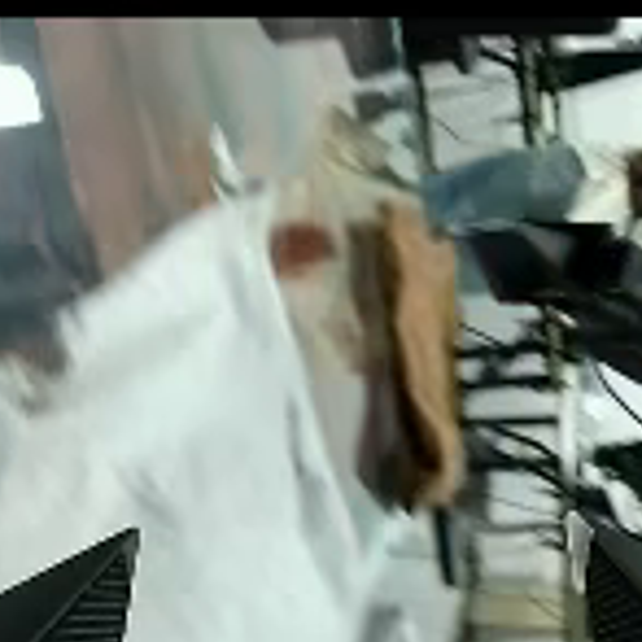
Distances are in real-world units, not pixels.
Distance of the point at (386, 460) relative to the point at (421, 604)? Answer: 22.3 cm
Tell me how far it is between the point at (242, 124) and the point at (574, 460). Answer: 235.8 cm
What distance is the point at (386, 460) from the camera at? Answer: 102.8 cm
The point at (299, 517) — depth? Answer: 77.5 cm
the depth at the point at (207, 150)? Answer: 66.7 cm
